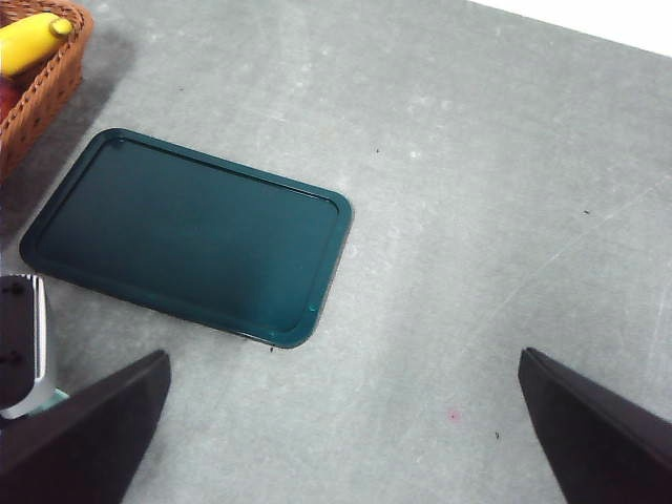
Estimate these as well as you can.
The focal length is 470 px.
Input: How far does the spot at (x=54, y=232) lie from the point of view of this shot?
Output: 43cm
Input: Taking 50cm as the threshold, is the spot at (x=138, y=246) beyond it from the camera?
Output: no
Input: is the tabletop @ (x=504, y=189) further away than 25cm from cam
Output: yes
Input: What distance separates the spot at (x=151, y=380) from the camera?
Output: 11cm
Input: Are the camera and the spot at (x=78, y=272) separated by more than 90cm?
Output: no
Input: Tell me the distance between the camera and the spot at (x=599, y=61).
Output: 61cm
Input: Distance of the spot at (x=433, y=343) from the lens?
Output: 42cm
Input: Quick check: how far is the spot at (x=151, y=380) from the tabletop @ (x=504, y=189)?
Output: 45cm
